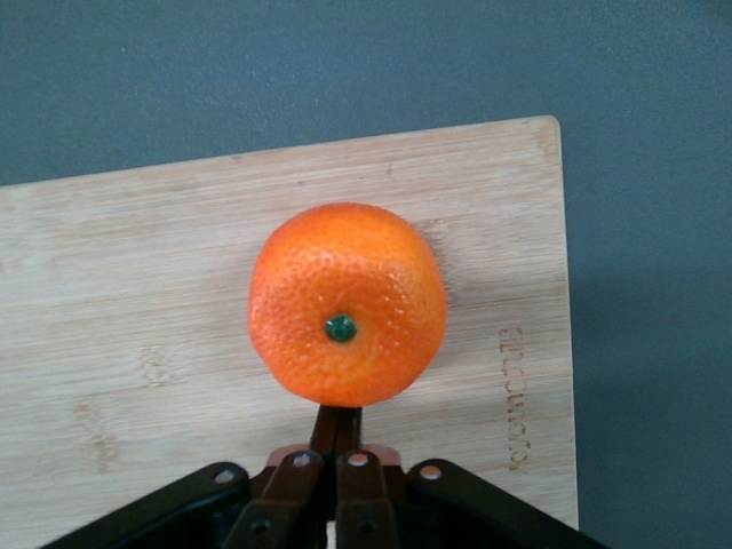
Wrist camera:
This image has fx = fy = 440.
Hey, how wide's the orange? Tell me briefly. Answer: Probably around 0.061 m.
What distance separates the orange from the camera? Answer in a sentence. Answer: That's 0.126 m.
